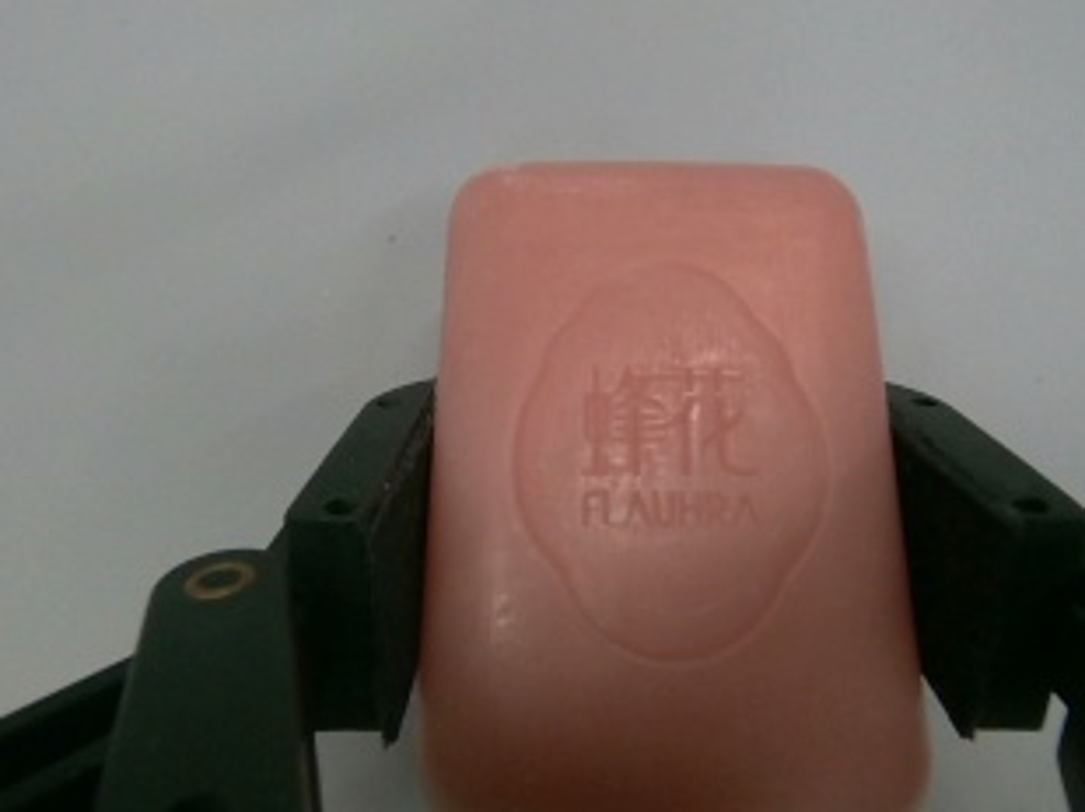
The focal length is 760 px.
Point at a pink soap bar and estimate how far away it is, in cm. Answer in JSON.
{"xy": [673, 656], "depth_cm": 7.2}
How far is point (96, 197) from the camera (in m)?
0.124
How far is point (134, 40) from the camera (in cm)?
13.4
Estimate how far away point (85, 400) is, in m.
0.114
